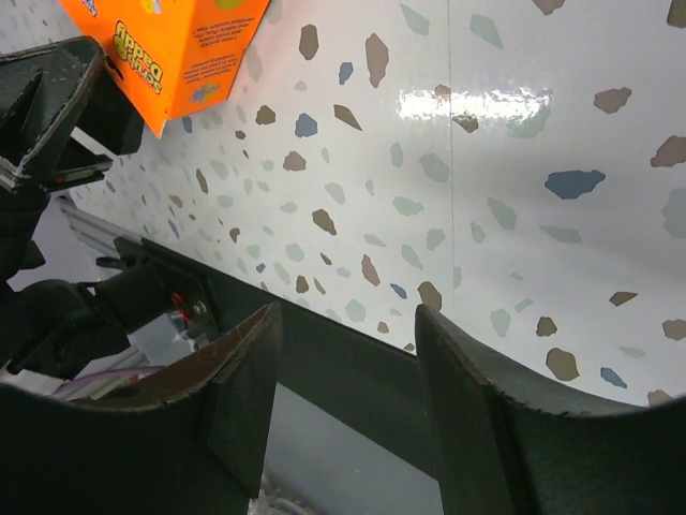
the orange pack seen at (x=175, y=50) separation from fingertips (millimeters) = 149
